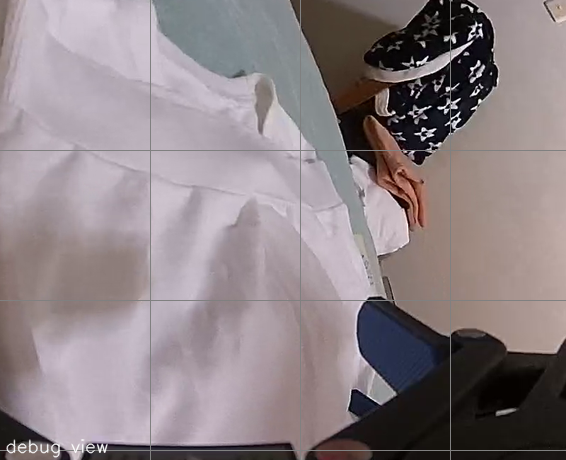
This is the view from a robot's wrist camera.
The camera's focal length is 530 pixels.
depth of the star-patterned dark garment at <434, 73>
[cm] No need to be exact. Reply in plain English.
Roughly 128 cm from the viewpoint.
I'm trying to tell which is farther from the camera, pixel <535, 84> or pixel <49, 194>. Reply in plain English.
Pixel <535, 84> is farther.
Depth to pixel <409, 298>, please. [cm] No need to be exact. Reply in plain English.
Approximately 165 cm.
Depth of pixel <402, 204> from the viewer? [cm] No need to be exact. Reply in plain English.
Estimated at 133 cm.
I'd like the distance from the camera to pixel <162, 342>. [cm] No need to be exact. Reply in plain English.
That's 15 cm.
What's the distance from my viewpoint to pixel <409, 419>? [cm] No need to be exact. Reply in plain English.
About 8 cm from the camera.
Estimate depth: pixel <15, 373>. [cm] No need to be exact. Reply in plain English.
Depth: 9 cm.
